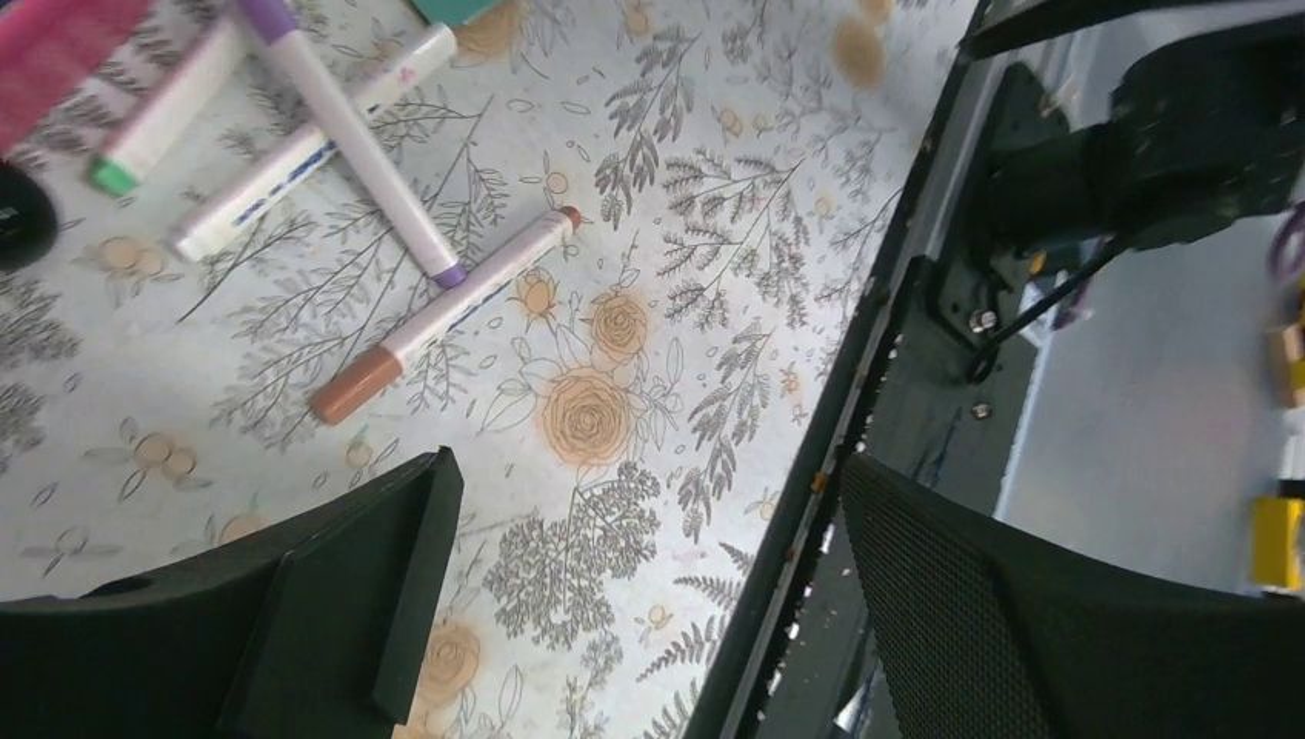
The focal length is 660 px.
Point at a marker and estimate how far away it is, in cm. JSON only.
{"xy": [382, 362], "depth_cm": 22.7}
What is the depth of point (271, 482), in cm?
21.7
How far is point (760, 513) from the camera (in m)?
0.317
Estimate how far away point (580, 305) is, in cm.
27.6
